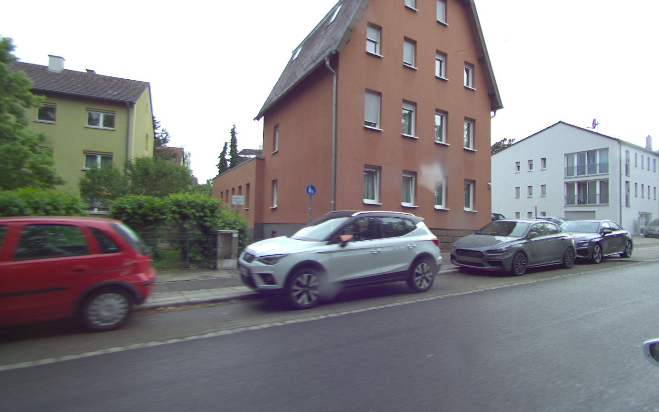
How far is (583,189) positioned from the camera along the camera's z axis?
32232 mm

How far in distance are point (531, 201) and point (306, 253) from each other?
37.8 m

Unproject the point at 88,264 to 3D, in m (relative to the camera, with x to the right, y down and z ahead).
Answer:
(-3.02, 0.67, 4.19)

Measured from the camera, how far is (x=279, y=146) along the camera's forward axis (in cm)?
1800

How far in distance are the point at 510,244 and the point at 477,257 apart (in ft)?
2.86

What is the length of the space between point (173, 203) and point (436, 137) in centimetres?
1190

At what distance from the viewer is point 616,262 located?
10.5m

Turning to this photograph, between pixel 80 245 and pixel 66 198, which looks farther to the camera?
pixel 66 198

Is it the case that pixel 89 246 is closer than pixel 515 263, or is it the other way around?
pixel 89 246

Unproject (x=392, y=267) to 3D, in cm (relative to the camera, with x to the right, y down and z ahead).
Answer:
(113, 106, 632)

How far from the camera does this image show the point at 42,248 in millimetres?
4768

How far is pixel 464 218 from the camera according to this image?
16606mm

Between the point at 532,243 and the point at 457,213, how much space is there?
7.15 metres

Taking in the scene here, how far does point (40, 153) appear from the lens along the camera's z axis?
11.1m

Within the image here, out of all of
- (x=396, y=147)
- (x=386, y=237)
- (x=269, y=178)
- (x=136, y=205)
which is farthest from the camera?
(x=269, y=178)

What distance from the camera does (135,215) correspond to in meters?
10.7

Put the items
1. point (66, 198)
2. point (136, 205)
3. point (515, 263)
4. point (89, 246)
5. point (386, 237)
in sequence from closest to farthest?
point (89, 246) < point (386, 237) < point (515, 263) < point (66, 198) < point (136, 205)

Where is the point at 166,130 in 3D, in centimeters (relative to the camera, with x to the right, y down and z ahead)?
(-1936, -875, 3964)

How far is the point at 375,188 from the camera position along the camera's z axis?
14.1 meters

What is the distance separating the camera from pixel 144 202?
10.6m

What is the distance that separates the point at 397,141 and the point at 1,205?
12.9 m

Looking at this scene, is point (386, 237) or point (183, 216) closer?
point (386, 237)

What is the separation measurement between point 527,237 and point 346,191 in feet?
20.8
